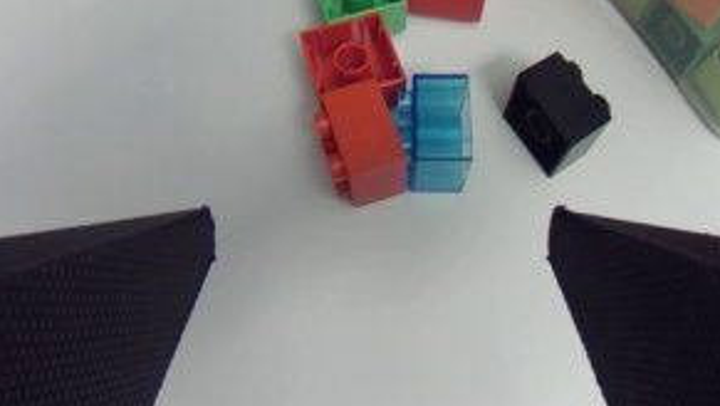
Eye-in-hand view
### Length of the straight line joining the black brick @ [557, 112] and the spot at [508, 149] (mm)? Reply in plain English.
The 3D distance between the black brick @ [557, 112] and the spot at [508, 149] comes to 33mm.

### Estimate the real-world distance between the spot at [436, 65] and the spot at [256, 246]. Measure in mm. Reply in plain English.
Measured point to point, the spot at [436, 65] and the spot at [256, 246] are 100mm apart.

### Tell me how far into the scene the black brick @ [557, 112] sits, measured from the camera. Measure in mm. Reply in plain English.
The black brick @ [557, 112] lies at roughly 176mm from the camera.

### what is distance of the spot at [176, 13] to the camera
Measure in mm. Reply in plain English.
From the viewpoint of this photo, the spot at [176, 13] is 234mm away.

### How far is the spot at [124, 174] away from the spot at [176, 13] (mm)? Reply in plain English.
The 3D distance between the spot at [124, 174] and the spot at [176, 13] comes to 78mm.

### Checking: how far is the spot at [124, 174] from my camera right now (mm)? Reply in plain English.
The spot at [124, 174] is at a depth of 211mm.

### Is the gap between the camera and the spot at [256, 246] smaller than 400mm? (Y/N)
Y.

